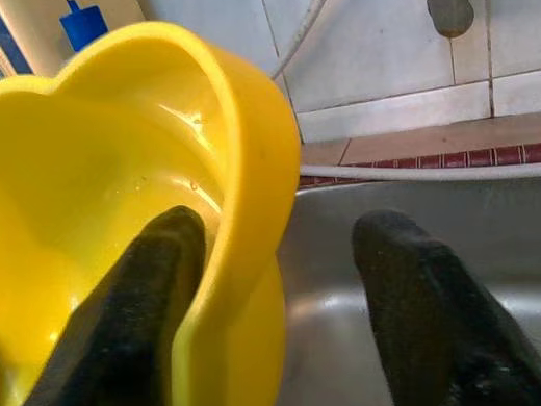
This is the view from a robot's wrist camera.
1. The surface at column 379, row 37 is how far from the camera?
38.8cm
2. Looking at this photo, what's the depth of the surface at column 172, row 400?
6.6cm
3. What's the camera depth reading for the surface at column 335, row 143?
44.8cm
